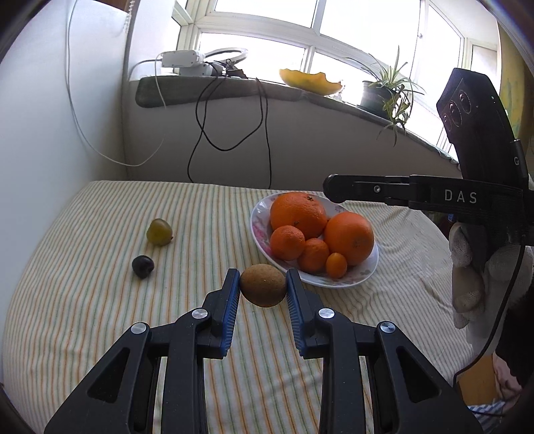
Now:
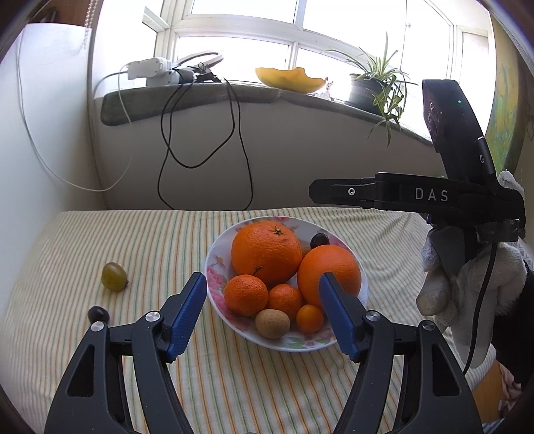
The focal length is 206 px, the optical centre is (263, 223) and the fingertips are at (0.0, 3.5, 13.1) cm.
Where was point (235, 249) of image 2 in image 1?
[274, 211]
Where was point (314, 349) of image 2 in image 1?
[340, 287]
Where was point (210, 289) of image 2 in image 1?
[256, 238]
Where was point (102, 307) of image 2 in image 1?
[148, 256]
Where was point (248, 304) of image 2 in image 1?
[291, 247]
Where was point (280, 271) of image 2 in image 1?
[312, 227]
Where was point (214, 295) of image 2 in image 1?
[259, 243]
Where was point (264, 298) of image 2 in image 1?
[302, 244]
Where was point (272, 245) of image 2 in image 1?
[307, 207]
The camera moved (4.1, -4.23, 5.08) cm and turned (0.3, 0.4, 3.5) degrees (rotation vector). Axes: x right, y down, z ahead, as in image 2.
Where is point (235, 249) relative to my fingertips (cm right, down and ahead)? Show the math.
Same point in image 1: (274, 211)
Lens distortion: small
Corrected for the turn = (274, 211) rotated by (-0.3, -0.4, -3.5) degrees = (272, 211)
Shift in y = 211 - 249 = -38 px
Pixels from centre = 211 - 223 = -12 px
Depth = (focal length * move down - pixels from centre * move ahead) / shift = (206 * (-4.23) - (-12) * 5.08) / (-38) = (-871.38 - (-60.96)) / (-38) = -810.42 / (-38) = 21.3 cm
Right of the camera = (x - centre x) * depth / focal length = (235 - 263) * 21.3 / 206 = -2.9 cm
Down from the camera = (y - centre y) * depth / focal length = (249 - 223) * 21.3 / 206 = 2.7 cm
From the fingertips = (right, down, depth) - fingertips = (-2.9, 2.7, 21.3) - (0.0, 3.5, 13.1) = (-2.9, -0.8, 8.2) cm
Between the fingers? no
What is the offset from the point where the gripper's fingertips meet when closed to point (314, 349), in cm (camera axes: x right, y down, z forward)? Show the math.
Same point in image 1: (340, 287)
Lens distortion: too large to triangulate
Estimated depth: about 14.3 cm
Right of the camera: about 4.2 cm
Down from the camera: about 10.5 cm
From the fingertips = (right, down, depth) - fingertips = (4.2, 10.5, 14.3) - (0.0, 3.5, 13.1) = (4.2, 7.0, 1.2) cm
Between the fingers? no
